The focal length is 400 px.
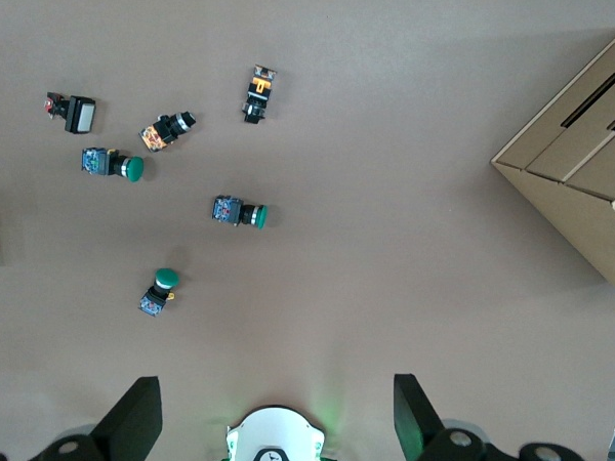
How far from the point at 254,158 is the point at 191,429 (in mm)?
550

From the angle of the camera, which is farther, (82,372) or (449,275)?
(82,372)

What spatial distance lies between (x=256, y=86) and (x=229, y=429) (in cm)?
63.7

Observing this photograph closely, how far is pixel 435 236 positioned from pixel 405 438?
542 millimetres

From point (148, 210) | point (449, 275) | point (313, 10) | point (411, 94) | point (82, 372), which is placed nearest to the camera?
point (313, 10)

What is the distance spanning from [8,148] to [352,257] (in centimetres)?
55.2

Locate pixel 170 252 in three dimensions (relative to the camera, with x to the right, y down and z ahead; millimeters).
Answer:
(-224, 36, 646)

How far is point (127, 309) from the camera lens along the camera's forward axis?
68.0cm

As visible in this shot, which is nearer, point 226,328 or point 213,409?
point 226,328

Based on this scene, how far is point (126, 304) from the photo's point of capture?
67.7cm

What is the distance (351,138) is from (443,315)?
0.347m

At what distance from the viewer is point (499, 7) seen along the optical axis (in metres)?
0.539

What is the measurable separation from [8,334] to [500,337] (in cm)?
88.0

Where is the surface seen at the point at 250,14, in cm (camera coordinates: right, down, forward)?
(-7.7, -29.2, 53.7)

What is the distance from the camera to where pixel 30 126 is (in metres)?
0.578

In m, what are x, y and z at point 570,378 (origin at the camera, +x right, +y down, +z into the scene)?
(0.494, 0.279, 0.738)

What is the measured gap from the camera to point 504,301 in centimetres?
68.4

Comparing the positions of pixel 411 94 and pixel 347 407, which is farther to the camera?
pixel 347 407

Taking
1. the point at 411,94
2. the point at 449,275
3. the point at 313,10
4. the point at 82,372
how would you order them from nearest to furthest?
the point at 313,10 → the point at 411,94 → the point at 449,275 → the point at 82,372

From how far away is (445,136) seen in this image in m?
0.593

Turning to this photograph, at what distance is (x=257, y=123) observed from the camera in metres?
0.583

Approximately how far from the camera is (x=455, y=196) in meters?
0.623

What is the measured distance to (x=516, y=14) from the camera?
54.2 cm
